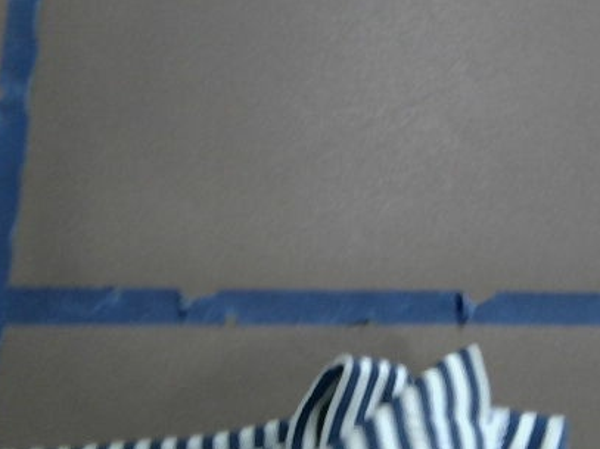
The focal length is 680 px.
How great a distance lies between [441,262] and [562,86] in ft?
0.262

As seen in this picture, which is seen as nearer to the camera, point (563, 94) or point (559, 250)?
point (559, 250)

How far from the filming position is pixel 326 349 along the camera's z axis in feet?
0.595

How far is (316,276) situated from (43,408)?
2.99 inches

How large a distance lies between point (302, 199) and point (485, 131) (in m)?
0.063

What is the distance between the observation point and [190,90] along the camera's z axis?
20.5cm

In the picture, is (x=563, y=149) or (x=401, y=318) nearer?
(x=401, y=318)

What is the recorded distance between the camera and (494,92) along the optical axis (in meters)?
0.217

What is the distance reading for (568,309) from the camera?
0.194m

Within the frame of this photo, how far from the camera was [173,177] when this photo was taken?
0.194 metres

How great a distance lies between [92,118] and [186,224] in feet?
0.136

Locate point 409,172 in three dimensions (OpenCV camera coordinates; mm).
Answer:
(33, -15, 202)

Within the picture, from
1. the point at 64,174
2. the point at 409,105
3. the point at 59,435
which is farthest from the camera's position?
the point at 409,105

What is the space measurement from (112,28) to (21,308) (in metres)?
0.087

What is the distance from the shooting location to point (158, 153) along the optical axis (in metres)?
0.196

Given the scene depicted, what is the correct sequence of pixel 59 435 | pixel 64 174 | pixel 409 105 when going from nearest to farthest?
pixel 59 435 < pixel 64 174 < pixel 409 105

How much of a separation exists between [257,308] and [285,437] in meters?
0.035

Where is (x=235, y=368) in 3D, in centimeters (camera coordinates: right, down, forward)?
(-1.7, 3.8, 17.7)

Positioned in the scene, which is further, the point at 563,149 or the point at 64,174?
the point at 563,149

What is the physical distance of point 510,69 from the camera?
0.728 feet

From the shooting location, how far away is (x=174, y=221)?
7.47 inches

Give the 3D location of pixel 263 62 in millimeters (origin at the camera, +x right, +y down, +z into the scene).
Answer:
(-11, -50, 211)

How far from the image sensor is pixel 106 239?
186 millimetres
